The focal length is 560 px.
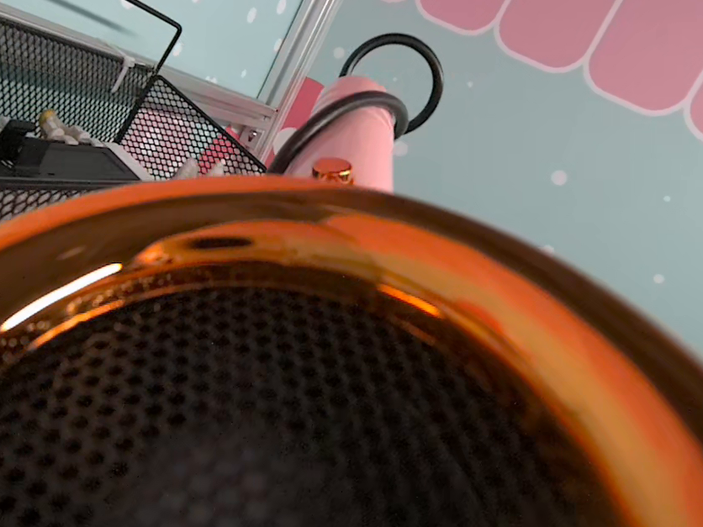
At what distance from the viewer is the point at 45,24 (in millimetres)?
330

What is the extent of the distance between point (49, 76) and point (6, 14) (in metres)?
0.058

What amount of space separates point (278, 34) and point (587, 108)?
368mm

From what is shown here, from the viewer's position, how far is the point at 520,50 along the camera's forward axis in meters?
0.692

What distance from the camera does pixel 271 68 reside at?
0.728 metres

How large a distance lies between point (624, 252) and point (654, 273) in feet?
0.110

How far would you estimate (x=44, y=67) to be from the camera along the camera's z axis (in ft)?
1.096

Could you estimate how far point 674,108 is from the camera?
0.669 m

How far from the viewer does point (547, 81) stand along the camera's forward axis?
69.1cm

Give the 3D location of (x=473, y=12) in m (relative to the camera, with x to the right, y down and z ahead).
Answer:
(0.144, -0.288, 0.698)

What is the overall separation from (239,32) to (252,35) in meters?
0.030

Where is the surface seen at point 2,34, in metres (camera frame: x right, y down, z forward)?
(-0.205, -0.127, 0.288)

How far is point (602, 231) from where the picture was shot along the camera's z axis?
2.291 ft

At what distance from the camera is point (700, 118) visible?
665 mm

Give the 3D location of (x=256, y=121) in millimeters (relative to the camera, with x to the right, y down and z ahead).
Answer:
(-124, -173, 708)

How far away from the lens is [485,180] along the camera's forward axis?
71.8cm
